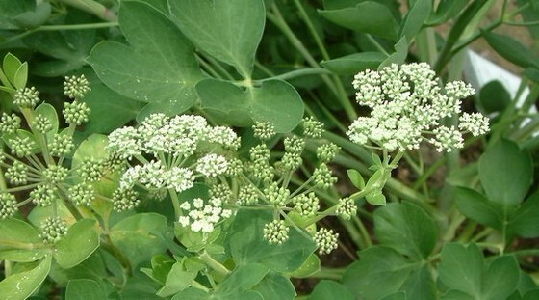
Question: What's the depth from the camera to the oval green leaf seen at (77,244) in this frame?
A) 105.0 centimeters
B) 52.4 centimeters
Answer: B

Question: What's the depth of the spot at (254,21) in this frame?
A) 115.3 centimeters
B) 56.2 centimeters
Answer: B

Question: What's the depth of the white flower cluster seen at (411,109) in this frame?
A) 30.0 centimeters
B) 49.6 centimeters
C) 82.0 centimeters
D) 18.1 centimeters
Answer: B

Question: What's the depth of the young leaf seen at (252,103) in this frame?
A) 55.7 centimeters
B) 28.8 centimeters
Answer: A

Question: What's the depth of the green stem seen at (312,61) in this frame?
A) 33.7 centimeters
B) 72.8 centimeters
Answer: B

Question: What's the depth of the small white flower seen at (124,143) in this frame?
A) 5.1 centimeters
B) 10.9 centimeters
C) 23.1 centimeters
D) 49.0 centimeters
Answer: D

